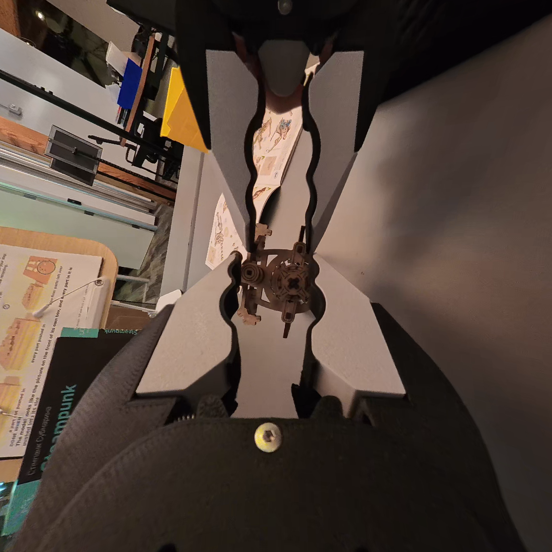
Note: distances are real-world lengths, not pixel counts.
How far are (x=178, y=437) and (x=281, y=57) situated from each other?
0.559 ft

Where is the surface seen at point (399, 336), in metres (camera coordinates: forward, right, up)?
(0.079, 0.042, -0.021)

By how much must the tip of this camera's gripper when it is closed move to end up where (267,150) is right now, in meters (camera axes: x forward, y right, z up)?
(0.176, -0.011, 0.164)

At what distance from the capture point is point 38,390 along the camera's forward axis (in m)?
0.322

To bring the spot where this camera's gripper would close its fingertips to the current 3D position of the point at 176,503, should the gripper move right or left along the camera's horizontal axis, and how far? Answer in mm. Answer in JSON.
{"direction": "left", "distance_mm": 17}

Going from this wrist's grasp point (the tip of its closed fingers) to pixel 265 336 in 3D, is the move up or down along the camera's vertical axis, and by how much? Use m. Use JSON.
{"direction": "down", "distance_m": 0.082}

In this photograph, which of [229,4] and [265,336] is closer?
[229,4]

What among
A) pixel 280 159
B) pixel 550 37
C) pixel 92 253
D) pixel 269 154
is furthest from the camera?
pixel 92 253

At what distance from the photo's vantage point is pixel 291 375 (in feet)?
0.713

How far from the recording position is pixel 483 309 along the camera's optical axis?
0.416ft

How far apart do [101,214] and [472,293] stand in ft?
14.972

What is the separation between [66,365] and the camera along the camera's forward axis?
0.281 metres

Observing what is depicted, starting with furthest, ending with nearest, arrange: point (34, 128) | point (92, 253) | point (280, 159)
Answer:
point (34, 128) > point (92, 253) > point (280, 159)

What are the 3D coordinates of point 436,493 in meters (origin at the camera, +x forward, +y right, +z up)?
(0.042, 0.029, -0.040)

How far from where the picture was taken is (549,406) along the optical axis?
0.340ft

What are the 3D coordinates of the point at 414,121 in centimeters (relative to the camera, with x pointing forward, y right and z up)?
(17.8, 10.7, 11.9)

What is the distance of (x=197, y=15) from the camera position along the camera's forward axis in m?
0.100

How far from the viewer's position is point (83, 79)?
4.231 metres

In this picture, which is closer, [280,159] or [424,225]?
[424,225]

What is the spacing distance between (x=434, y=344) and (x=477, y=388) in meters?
0.027

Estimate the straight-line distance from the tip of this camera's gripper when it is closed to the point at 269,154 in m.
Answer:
0.230

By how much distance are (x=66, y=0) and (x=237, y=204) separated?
339.65 inches

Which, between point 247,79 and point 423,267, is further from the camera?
point 423,267

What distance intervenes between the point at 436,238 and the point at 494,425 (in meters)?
0.105

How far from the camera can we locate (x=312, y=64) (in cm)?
29.0

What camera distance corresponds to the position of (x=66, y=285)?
1.192 ft

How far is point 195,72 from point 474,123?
169 millimetres
